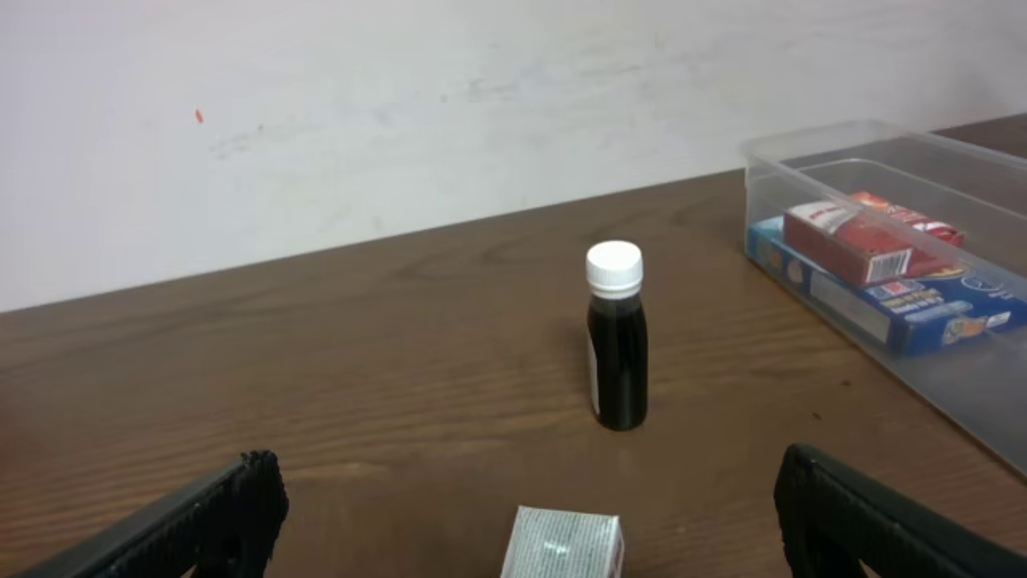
1. Please work out how wide the white cap is.
A. 5.7cm
B. 3.0cm
C. 1.6cm
D. 10.8cm
B. 3.0cm
2. Which sits in front relative to the camera, the red pack or the white cap?
A. the red pack
B. the white cap
B. the white cap
